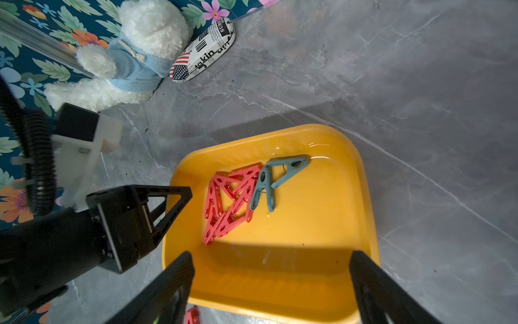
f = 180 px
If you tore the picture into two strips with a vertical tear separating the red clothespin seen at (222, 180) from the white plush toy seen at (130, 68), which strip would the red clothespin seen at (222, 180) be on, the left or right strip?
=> Right
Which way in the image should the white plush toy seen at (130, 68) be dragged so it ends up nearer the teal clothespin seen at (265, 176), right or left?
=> Right
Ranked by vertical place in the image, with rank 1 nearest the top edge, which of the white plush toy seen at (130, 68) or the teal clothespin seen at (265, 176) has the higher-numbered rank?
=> The teal clothespin
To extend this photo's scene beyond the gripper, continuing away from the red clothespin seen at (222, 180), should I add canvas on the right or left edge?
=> Right
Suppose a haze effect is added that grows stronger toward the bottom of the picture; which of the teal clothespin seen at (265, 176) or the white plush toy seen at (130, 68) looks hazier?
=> The teal clothespin
